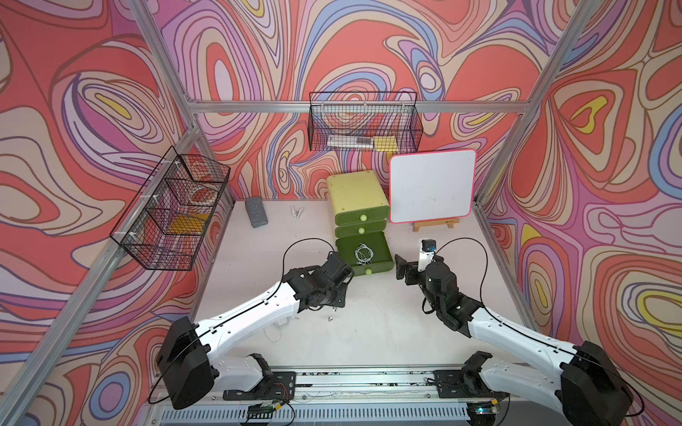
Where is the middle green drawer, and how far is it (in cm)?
(352, 230), 96.2 cm
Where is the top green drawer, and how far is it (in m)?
(368, 214), 0.906 m
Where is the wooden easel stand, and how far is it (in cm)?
(450, 222), 107.8 cm
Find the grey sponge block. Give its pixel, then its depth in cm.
(258, 217), 113.3 cm
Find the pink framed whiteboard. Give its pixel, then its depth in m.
(429, 186), 1.031 m
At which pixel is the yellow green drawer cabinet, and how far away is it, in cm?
(361, 192), 94.3 cm
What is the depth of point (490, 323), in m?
0.550
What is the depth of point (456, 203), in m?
1.073
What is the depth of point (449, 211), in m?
1.086
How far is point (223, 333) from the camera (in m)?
0.434
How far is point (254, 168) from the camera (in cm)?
113.0
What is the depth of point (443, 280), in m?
0.602
